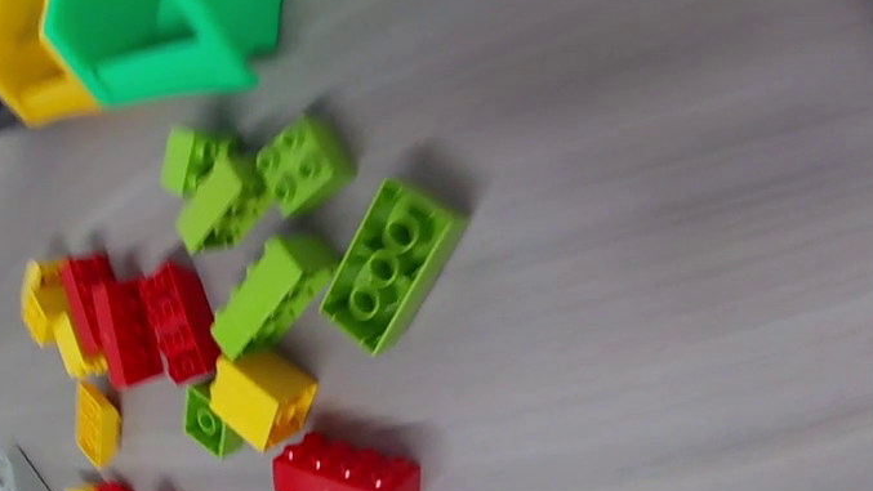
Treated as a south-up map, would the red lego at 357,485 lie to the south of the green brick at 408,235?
No
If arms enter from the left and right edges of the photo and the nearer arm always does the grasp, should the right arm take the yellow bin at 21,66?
No
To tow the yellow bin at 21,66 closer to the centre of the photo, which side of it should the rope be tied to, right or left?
Right
